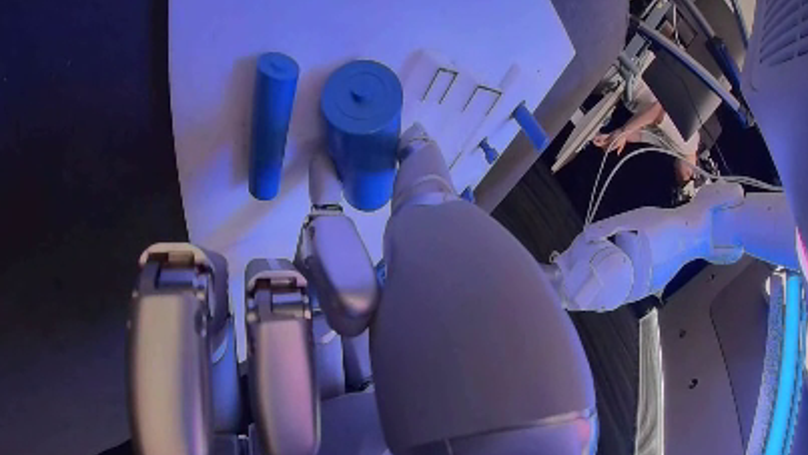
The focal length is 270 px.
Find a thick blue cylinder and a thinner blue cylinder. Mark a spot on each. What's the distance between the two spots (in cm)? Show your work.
Thick blue cylinder: at (365, 121), depth ~ 9.7 cm
Thinner blue cylinder: at (273, 121), depth ~ 8.5 cm
Offset across the image ~ 3.1 cm
Depth offset = 9.7 - 8.5 = 1.2 cm
Total distance = sqrt(offset across the image**2 + depth offset**2) = sqrt(3.1**2 + 1.2**2) = 3.3 cm
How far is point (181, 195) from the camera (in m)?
0.095
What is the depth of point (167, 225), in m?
0.098
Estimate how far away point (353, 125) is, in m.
0.097
